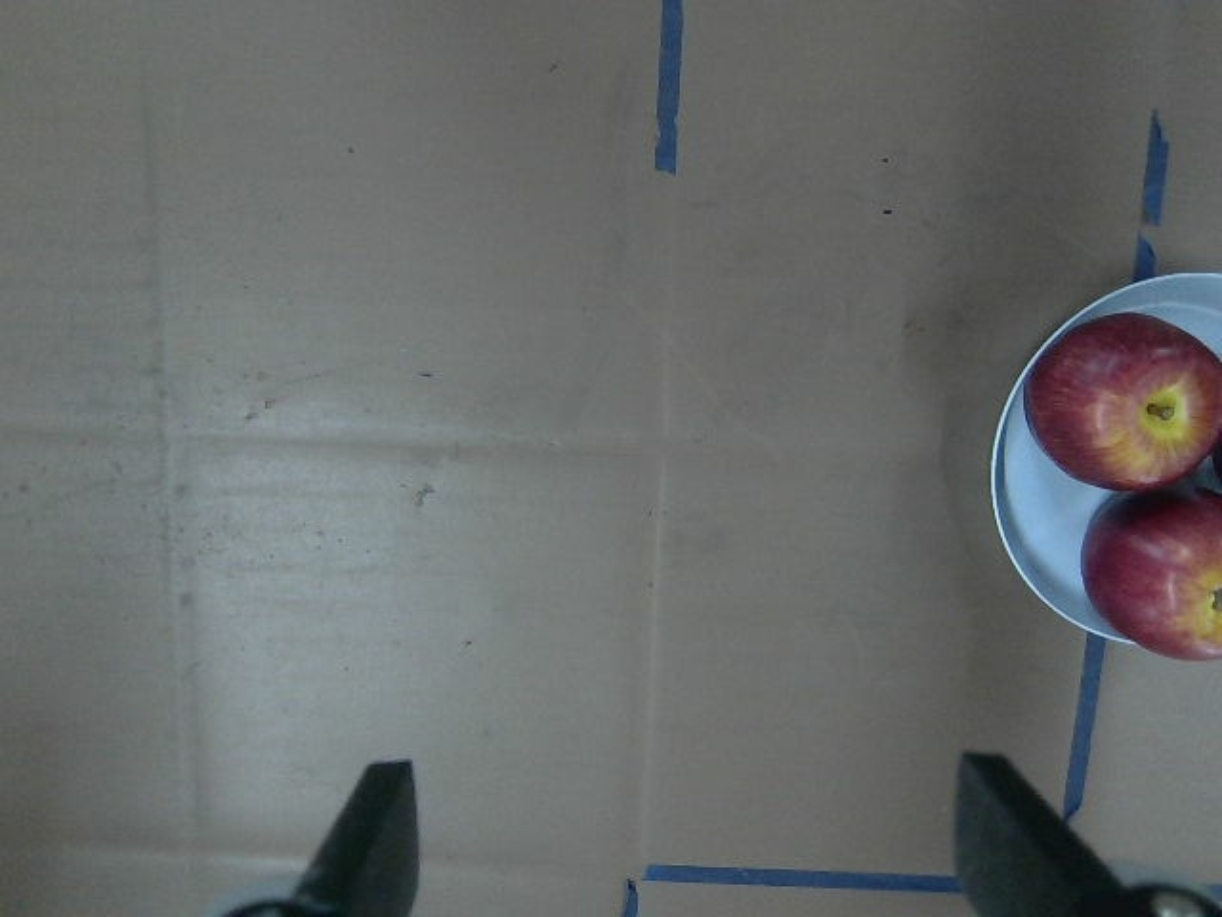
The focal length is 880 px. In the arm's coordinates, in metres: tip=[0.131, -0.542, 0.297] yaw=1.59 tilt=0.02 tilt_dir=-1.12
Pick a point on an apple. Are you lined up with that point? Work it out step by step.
Apple: pixel (1121, 400)
Spot straight below the gripper: (652, 513)
Gap right in the picture: about 0.198 m
Gap up in the picture: about 0.058 m
Picture right, in the arm's axes = (cos(yaw), sin(yaw)) = (cos(1.59), sin(1.59)) = (-0.019, 1.000)
Picture up, in the arm's axes = (-sin(yaw), cos(yaw)) = (-1.000, -0.019)
Move = gap right * picture right + gap up * picture up = 0.198 * (-0.019, 1.000) + 0.058 * (-1.000, -0.019) = (-0.062, 0.197) m
Goal = tip + move = (0.131, -0.542) + (-0.062, 0.197) = (0.069, -0.345) m
Length of the move = sqrt((-0.062)^2 + 0.197^2) = 0.207 m
Lined up (within 0.02 m)? 0.207 >= 0.02, so no
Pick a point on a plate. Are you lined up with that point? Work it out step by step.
Plate: pixel (1045, 507)
Spot straight below the gripper: (652, 513)
Gap right in the picture: about 0.200 m
Gap up in the picture: about 0.001 m
Picture right, in the arm's axes = (cos(yaw), sin(yaw)) = (cos(1.59), sin(1.59)) = (-0.019, 1.000)
Picture up, in the arm's axes = (-sin(yaw), cos(yaw)) = (-1.000, -0.019)
Move = gap right * picture right + gap up * picture up = 0.200 * (-0.019, 1.000) + 0.001 * (-1.000, -0.019) = (-0.005, 0.200) m
Goal = tip + move = (0.131, -0.542) + (-0.005, 0.200) = (0.126, -0.342) m
Length of the move = sqrt((-0.005)^2 + 0.200^2) = 0.200 m
Lined up (within 0.02 m)? 0.200 >= 0.02, so no
